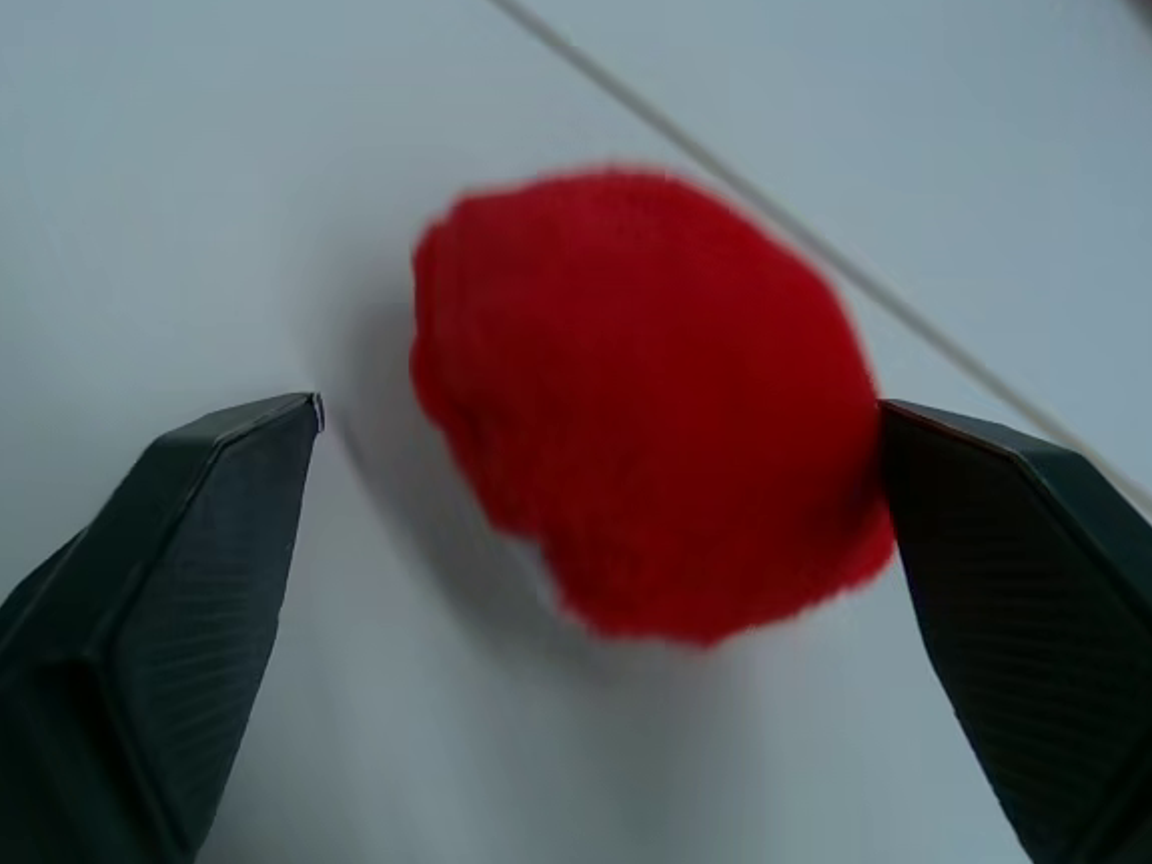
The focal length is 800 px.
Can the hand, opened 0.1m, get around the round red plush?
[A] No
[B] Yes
[B]

